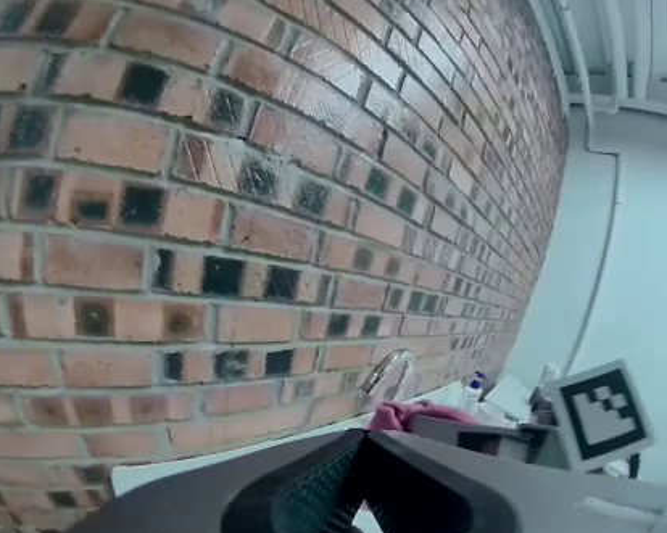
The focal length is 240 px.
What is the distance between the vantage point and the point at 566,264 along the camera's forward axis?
1149 mm

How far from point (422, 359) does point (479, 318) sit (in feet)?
1.112

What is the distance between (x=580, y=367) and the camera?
944 millimetres

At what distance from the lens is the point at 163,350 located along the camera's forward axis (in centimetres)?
24.4

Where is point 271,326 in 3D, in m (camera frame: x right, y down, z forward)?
(-0.085, 0.079, 0.321)

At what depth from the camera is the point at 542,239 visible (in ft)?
3.618

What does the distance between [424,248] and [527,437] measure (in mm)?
402

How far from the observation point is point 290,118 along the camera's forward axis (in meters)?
0.279

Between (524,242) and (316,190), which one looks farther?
(524,242)

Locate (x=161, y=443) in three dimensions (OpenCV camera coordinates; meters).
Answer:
(-0.248, 0.229, 0.246)

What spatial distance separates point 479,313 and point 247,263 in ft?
2.574

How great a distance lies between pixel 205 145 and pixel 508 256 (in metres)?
0.971

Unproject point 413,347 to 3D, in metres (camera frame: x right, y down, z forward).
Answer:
(0.193, 0.192, 0.544)

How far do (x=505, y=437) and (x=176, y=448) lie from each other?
0.405m

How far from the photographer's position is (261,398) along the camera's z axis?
330mm

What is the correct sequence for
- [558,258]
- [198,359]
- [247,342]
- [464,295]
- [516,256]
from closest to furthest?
[198,359], [247,342], [464,295], [516,256], [558,258]

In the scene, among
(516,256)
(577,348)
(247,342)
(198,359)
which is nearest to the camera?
(198,359)

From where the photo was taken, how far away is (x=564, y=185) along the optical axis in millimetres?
1203

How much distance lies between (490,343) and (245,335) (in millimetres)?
1105

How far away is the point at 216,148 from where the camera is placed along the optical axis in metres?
0.243

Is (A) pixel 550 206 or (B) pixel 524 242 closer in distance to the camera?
(B) pixel 524 242

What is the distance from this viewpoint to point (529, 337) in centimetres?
124.2
